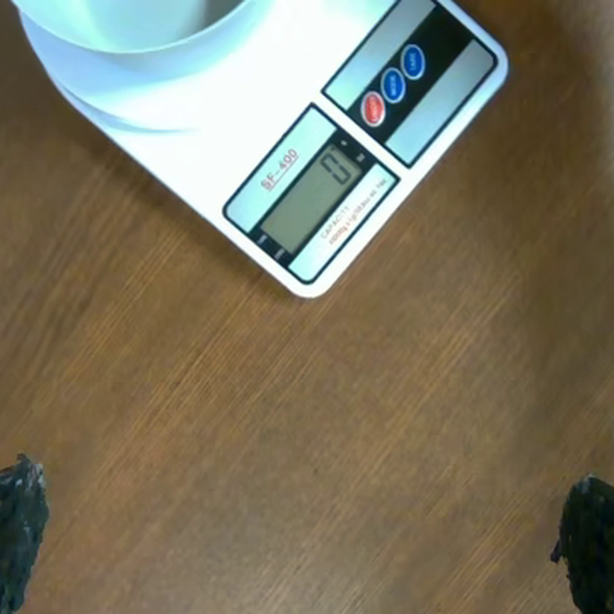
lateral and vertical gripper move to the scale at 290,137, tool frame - left 1.0 centimetres, up 3.0 centimetres
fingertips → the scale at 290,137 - 20.0 centimetres
